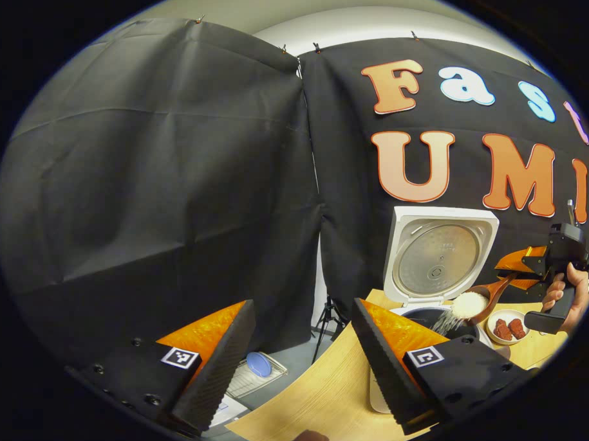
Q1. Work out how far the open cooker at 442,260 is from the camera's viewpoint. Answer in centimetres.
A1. 34.2 centimetres or so.

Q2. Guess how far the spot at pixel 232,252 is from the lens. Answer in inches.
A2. Roughly 25.0 inches.

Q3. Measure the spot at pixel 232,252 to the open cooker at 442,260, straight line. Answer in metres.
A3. I'd say 0.587 metres.

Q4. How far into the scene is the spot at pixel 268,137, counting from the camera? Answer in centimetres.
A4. The depth is 71.1 centimetres.

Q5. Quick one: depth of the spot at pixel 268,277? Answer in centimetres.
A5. That's 77.2 centimetres.

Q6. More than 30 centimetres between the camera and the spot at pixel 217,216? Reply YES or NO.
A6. YES

